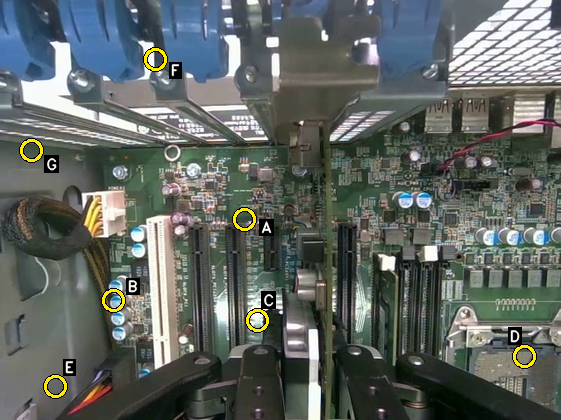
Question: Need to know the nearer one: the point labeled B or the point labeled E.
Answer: point labeled E

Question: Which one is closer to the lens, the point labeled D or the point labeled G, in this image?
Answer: point labeled G

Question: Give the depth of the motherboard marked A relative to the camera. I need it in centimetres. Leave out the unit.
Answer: 19.3

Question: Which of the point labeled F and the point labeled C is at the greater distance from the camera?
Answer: point labeled C

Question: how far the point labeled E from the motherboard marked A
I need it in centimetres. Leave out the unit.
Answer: 12.3

